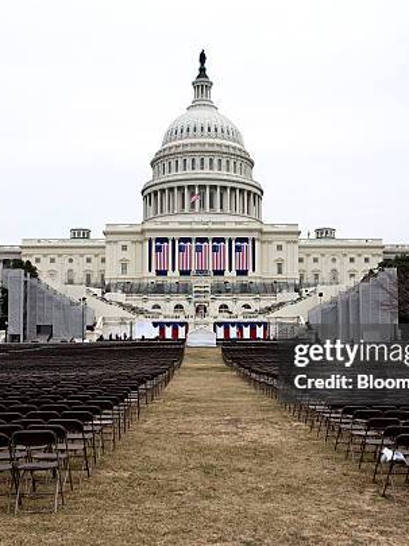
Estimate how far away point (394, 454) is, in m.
10.11
